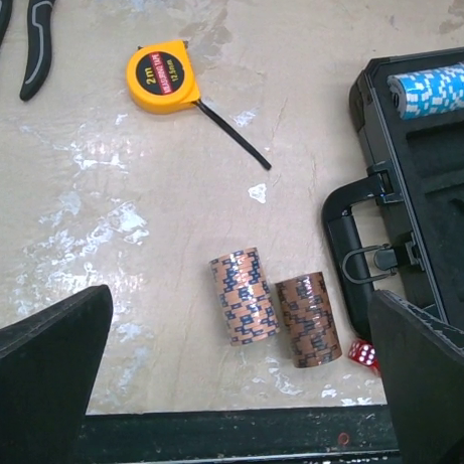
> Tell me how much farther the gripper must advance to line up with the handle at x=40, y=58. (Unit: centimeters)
25.9 cm
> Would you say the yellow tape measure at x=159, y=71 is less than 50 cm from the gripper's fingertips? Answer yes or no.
yes
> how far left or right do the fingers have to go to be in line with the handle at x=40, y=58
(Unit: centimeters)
left 17.5 cm
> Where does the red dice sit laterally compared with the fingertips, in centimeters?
right 8.9 cm
